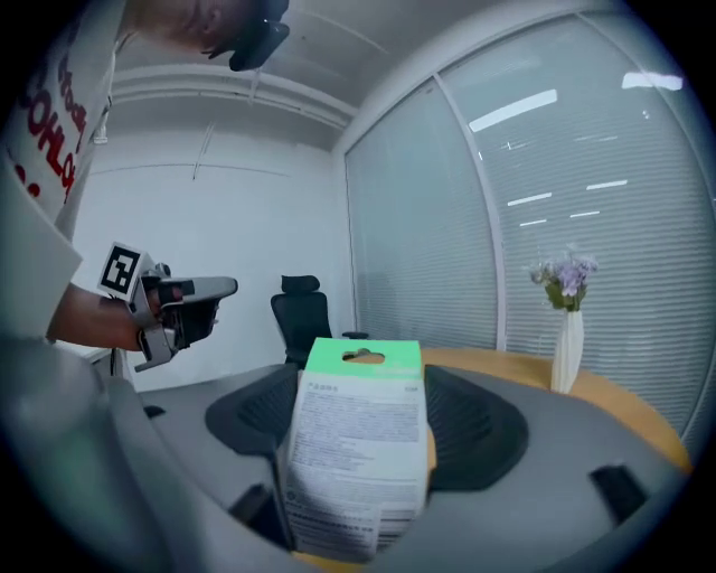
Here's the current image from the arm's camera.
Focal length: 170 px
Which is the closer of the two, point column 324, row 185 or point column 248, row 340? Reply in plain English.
Point column 248, row 340 is nearer.
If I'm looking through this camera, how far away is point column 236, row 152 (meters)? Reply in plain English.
Around 1.08 m.
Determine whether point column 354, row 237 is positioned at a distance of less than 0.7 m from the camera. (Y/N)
N
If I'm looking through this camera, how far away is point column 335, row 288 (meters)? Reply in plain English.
Looks like 1.60 m.
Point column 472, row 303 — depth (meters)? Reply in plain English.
The camera is 0.68 m from point column 472, row 303.
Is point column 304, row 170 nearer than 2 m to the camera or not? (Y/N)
Y
